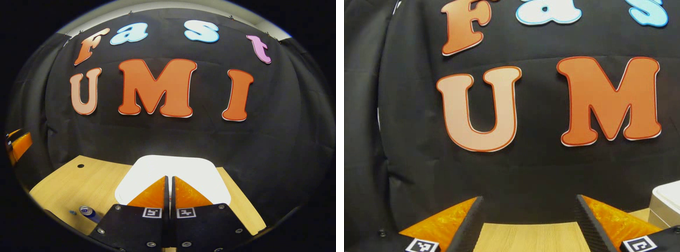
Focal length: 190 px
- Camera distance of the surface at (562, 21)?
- 54.3 centimetres
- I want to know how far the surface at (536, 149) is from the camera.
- 60.2 centimetres
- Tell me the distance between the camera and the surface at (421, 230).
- 9.1 centimetres
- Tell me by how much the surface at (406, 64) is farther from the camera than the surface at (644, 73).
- 13.6 centimetres
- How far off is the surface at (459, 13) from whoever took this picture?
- 60.5 centimetres
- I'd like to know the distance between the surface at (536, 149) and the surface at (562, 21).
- 51.1 centimetres
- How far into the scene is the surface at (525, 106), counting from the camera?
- 58.9 centimetres
